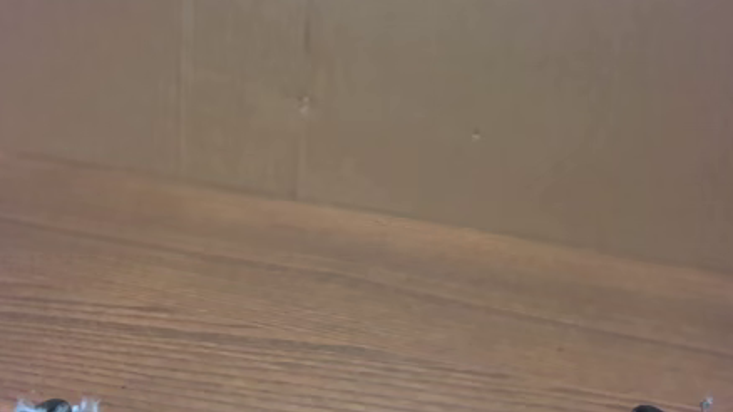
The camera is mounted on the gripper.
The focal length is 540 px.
[request] Find the depth of the point at (680, 118). I need it in mm.
[reply] 557 millimeters
[request] Quick one: depth of the point at (384, 278)? I need it in mm.
[reply] 500 millimeters
[request] Can you measure the point at (107, 186) to the point at (680, 118)? I need it in mm.
[reply] 627 millimeters
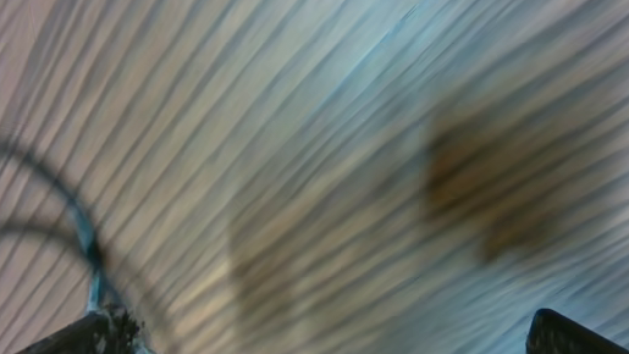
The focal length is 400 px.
[request] Find the depth of the point at (419, 37). I need it in mm.
[reply] 113 millimeters
[request] Quick one: depth of the point at (76, 150)? I need it in mm.
[reply] 160 millimeters
[request] Can you measure the point at (76, 150) to the point at (279, 161)? I need it in mm.
[reply] 85 millimeters
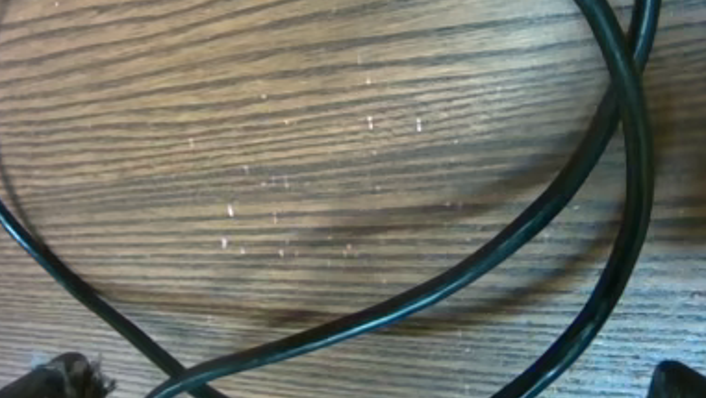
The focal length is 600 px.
[request] Find the depth of the point at (592, 2). I need it in mm.
[reply] 111 millimeters
[request] Quick one: depth of the point at (404, 154)? I need it in mm.
[reply] 145 millimeters
[request] Can you measure the point at (404, 154) to the point at (606, 230)? I need it in mm.
[reply] 49 millimeters
